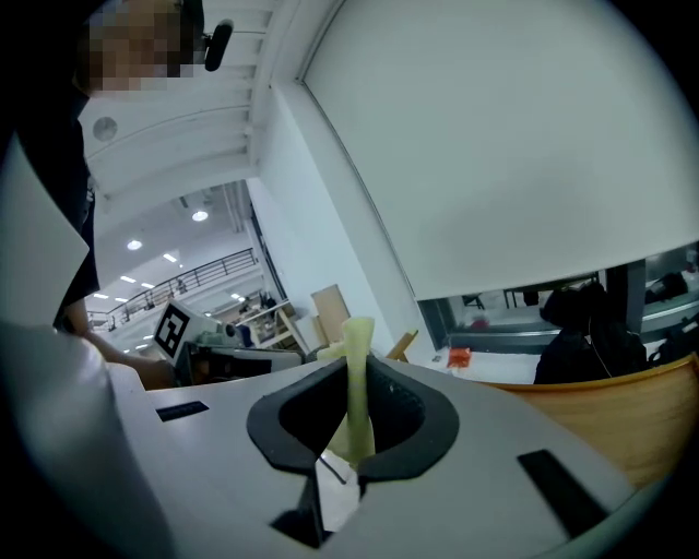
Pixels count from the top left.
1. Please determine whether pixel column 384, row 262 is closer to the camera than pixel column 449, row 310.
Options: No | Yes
Yes
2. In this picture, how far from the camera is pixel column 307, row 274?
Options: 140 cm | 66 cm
140 cm
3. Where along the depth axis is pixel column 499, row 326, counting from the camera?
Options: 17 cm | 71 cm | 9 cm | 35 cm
71 cm
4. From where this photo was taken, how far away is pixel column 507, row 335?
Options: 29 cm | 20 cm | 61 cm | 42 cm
61 cm
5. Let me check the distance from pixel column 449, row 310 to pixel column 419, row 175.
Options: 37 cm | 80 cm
80 cm
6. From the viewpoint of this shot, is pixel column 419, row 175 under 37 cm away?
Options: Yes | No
No
